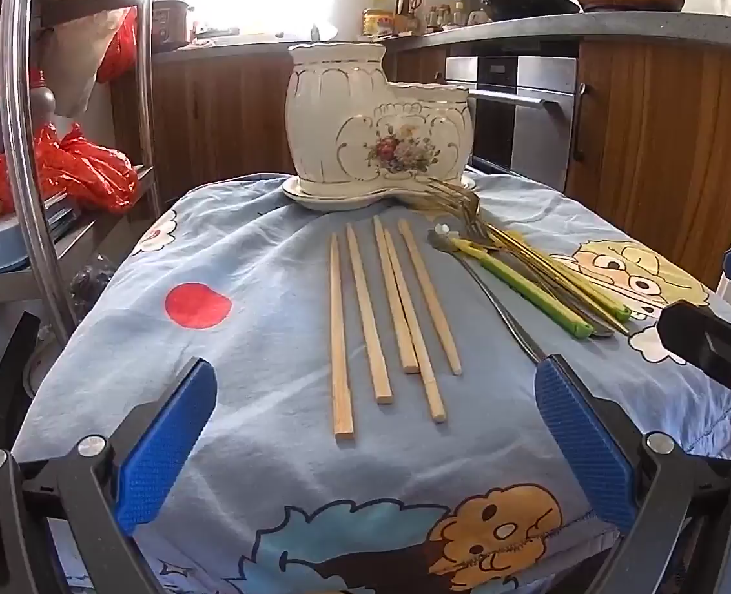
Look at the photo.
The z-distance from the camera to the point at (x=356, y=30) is 1757 millimeters.
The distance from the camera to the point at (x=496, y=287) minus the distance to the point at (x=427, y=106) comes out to -70 millimeters.
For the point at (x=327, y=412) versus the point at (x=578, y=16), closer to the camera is the point at (x=327, y=412).
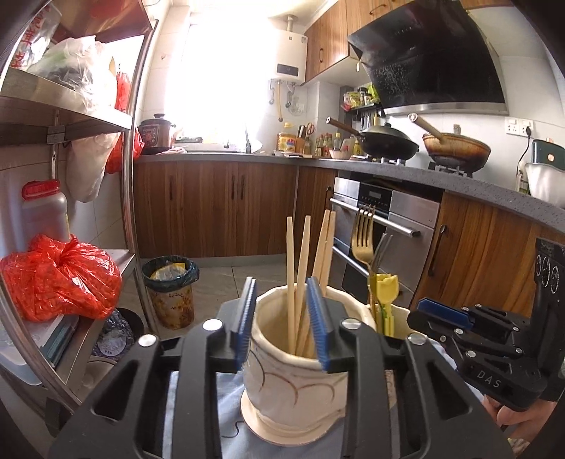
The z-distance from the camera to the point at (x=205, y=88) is 1516 millimeters.
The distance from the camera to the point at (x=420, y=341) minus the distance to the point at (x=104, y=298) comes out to -273 millimeters.
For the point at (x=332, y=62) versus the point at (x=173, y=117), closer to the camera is the point at (x=332, y=62).
